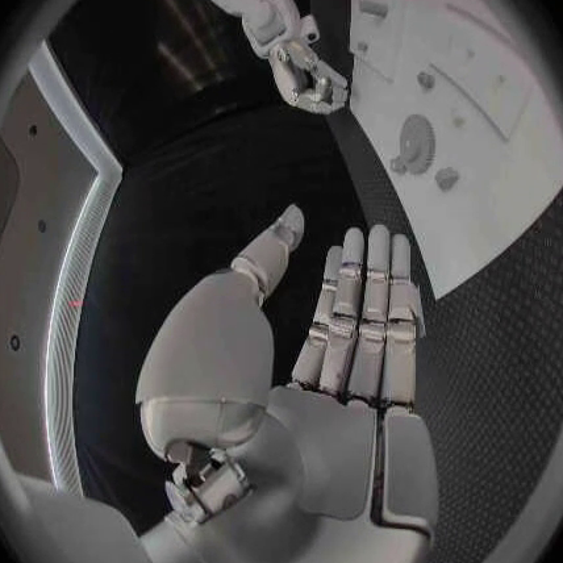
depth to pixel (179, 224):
88.7 cm
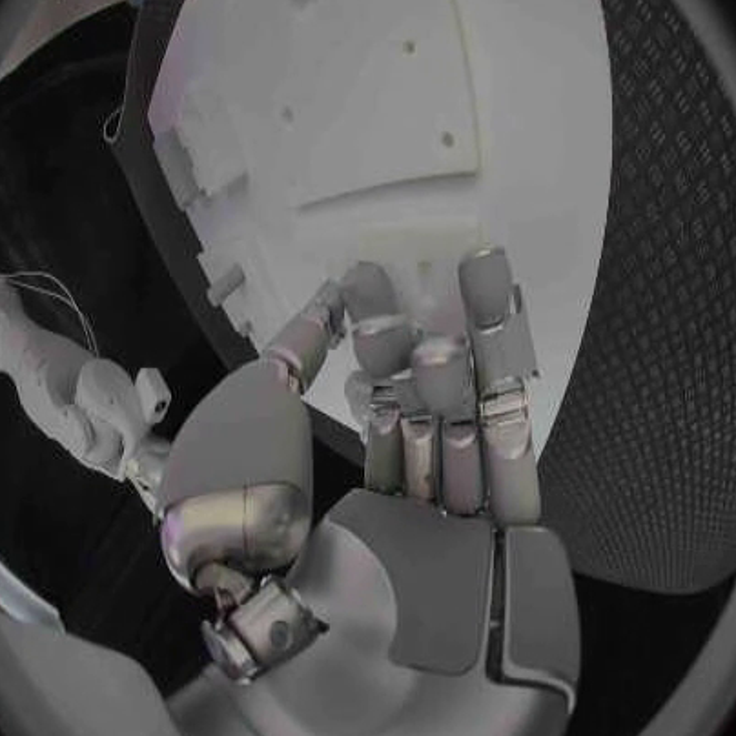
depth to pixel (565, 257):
8.0 cm
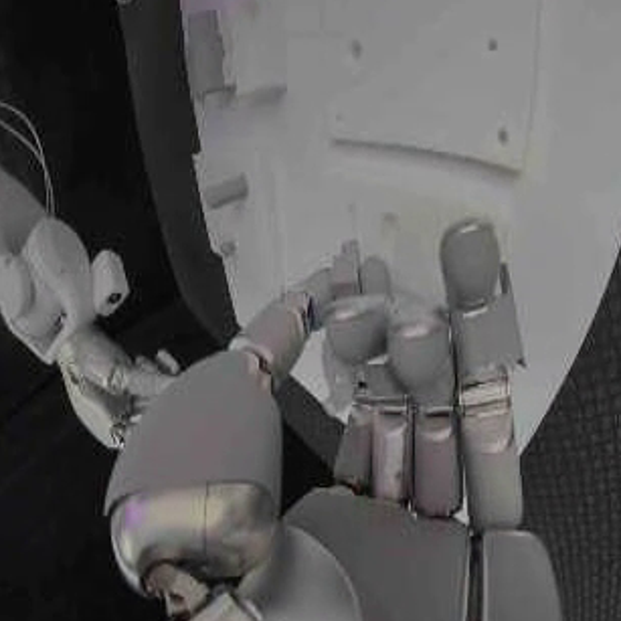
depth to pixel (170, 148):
40.2 cm
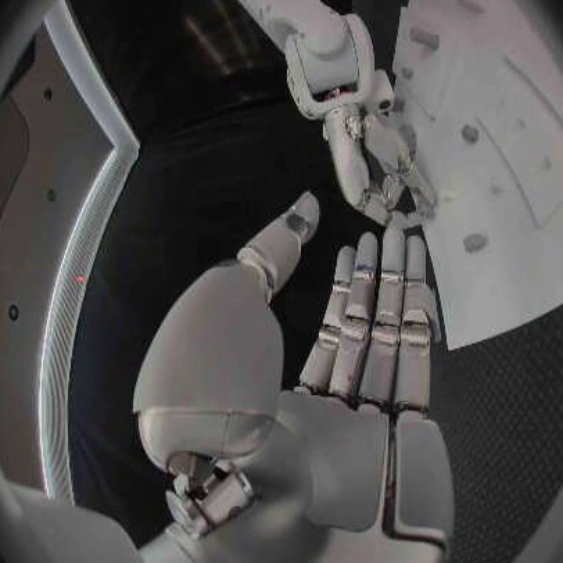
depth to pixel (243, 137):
119.4 cm
